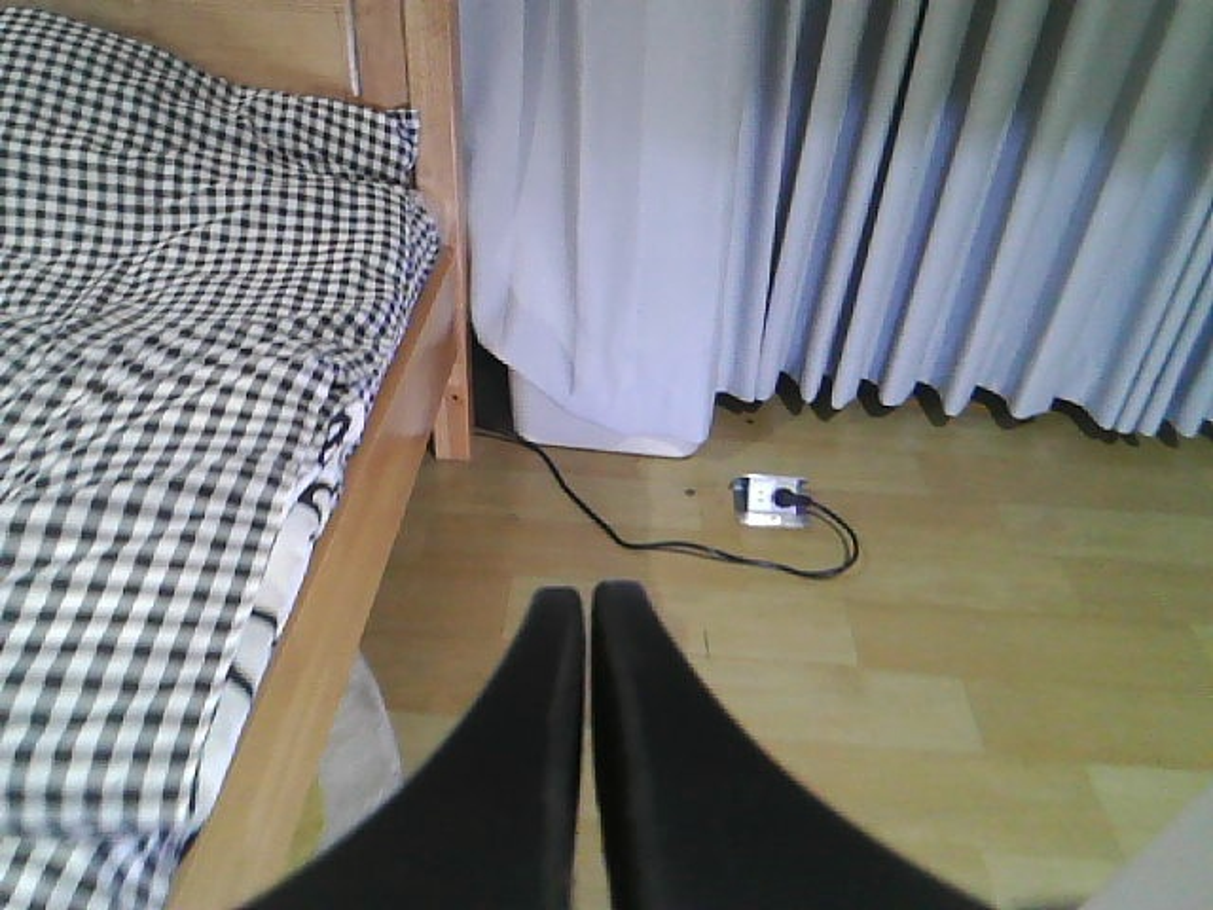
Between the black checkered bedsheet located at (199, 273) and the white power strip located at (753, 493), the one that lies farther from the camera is the white power strip.
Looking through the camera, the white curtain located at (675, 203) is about 1.332 m away.
